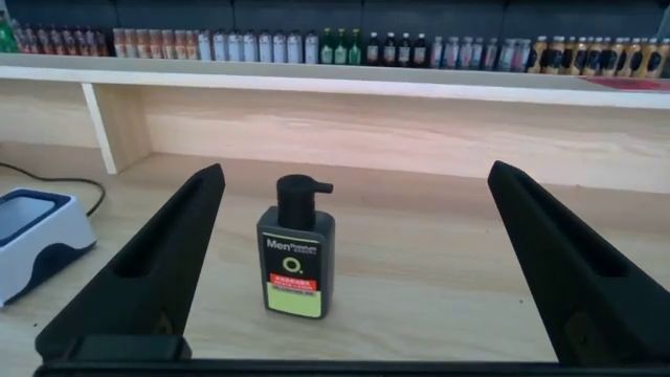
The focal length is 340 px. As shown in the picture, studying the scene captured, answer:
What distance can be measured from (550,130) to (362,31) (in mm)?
1646

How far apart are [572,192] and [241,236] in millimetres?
491

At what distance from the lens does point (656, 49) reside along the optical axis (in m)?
1.542

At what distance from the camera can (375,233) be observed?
1.373 ft

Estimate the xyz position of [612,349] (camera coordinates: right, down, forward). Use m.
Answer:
(0.056, 0.031, 0.068)

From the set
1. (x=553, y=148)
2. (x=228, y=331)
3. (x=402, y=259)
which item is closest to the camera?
(x=228, y=331)

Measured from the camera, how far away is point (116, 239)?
1.284ft

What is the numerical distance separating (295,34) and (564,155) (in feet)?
5.579

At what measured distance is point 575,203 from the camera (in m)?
0.491

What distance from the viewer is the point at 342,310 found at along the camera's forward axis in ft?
1.029

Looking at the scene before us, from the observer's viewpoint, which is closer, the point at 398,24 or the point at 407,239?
the point at 407,239

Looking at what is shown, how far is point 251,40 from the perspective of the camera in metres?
1.927

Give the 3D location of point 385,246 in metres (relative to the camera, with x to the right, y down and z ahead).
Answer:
(0.062, 0.065, 0.398)

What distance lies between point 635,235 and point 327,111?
0.444 m

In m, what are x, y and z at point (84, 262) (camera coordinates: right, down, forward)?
(-0.259, 0.074, 0.357)

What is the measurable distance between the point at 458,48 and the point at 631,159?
4.776ft

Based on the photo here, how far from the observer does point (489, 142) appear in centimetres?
52.9

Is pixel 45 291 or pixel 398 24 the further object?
pixel 398 24

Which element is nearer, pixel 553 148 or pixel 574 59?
pixel 553 148

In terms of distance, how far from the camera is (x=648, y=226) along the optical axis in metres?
0.441

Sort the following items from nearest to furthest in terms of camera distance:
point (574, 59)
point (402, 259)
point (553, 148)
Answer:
1. point (402, 259)
2. point (553, 148)
3. point (574, 59)

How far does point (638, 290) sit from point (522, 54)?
196.2 cm

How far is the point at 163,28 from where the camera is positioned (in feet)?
6.860
